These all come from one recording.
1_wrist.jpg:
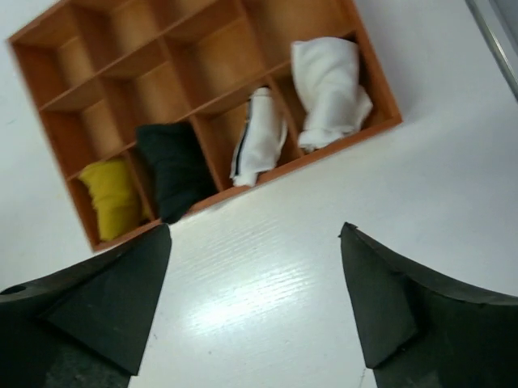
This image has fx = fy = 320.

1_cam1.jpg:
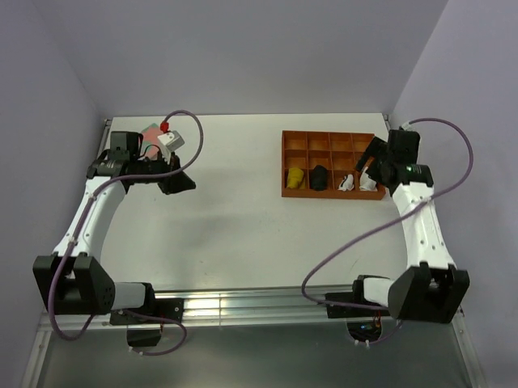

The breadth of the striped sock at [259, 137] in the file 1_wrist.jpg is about 1.6 in.
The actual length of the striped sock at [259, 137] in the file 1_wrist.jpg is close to 3.4 in.
